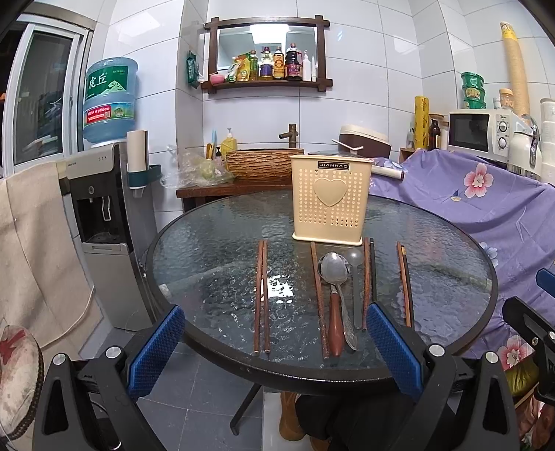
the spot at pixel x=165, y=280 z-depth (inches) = 12.0
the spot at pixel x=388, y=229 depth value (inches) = 18.8
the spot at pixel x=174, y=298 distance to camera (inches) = 10.5
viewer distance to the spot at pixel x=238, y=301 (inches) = 10.5
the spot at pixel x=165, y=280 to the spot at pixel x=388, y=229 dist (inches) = 18.3
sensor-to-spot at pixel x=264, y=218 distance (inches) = 21.8
